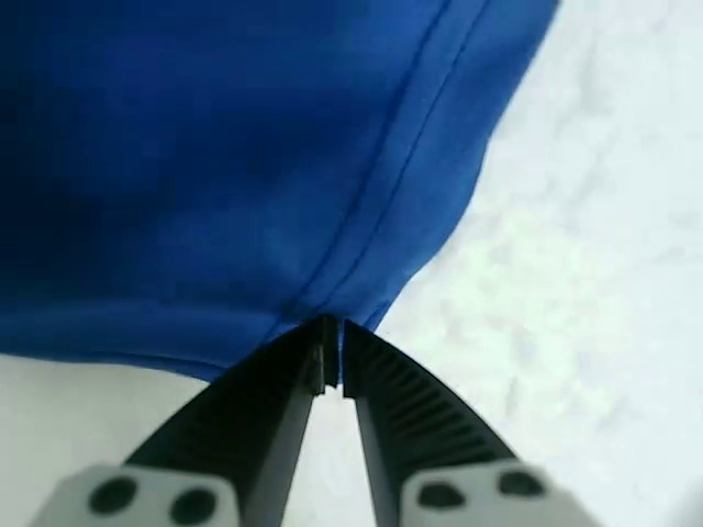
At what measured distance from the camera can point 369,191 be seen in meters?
0.13

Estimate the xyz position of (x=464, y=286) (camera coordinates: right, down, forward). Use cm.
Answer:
(2.9, 0.6, 14.4)

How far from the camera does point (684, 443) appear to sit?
170 mm

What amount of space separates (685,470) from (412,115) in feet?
0.53

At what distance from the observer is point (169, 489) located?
0.242 feet

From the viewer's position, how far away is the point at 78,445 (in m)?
0.19

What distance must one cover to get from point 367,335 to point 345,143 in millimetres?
49

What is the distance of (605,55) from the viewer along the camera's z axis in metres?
0.11

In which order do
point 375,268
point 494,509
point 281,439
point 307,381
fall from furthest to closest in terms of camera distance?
point 375,268 > point 307,381 > point 281,439 > point 494,509

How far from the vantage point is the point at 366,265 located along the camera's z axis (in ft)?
0.46

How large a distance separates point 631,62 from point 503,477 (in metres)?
0.10

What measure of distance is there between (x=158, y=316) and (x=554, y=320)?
118mm

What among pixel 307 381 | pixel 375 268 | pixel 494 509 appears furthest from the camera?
pixel 375 268

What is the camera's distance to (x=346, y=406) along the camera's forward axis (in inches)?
6.66

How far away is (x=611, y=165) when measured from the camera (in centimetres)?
12.5

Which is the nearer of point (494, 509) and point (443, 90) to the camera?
point (494, 509)

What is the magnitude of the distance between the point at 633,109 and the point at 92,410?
19.2 centimetres

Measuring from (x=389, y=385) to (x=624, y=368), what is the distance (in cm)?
9.1

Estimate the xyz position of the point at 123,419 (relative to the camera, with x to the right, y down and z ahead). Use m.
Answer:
(-0.086, 0.056, 0.178)

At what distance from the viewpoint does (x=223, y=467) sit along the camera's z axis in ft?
0.27

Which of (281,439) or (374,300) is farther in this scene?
(374,300)

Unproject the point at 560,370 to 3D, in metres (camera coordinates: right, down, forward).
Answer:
(0.062, 0.034, 0.157)
